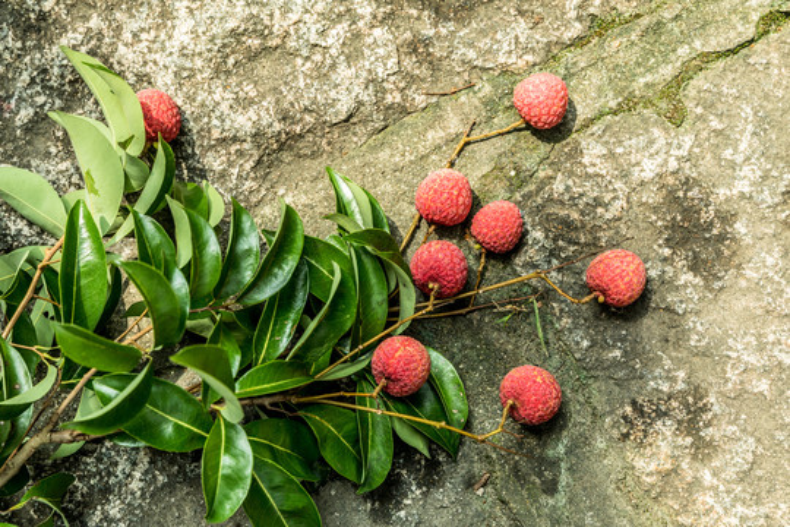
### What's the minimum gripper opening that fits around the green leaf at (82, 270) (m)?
0.022 m

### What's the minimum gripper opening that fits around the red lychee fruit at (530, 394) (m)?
0.030 m

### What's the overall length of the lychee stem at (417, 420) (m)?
0.124 m

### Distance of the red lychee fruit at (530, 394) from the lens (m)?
0.571 m

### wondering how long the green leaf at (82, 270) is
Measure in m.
0.062 m

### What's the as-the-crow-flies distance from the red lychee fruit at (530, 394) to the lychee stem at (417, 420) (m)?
0.061 m

